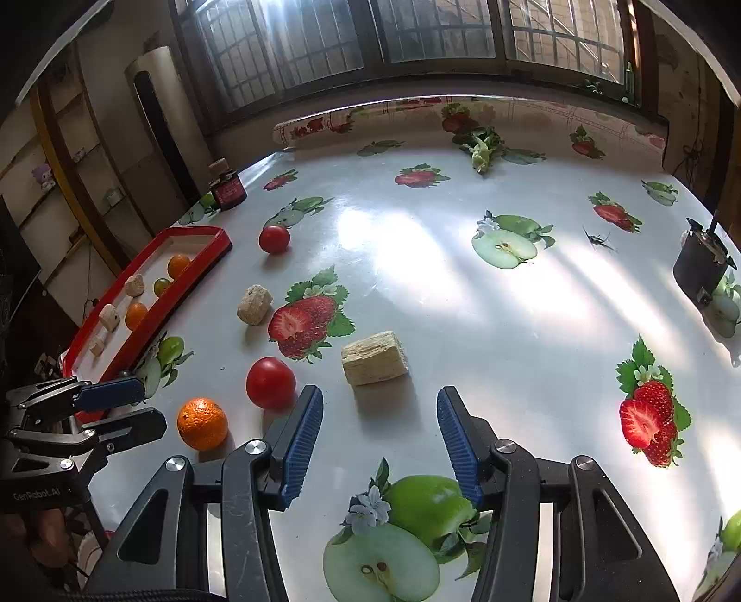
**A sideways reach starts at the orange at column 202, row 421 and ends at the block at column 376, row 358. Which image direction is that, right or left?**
right

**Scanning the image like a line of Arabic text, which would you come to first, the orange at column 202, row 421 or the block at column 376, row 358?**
the block

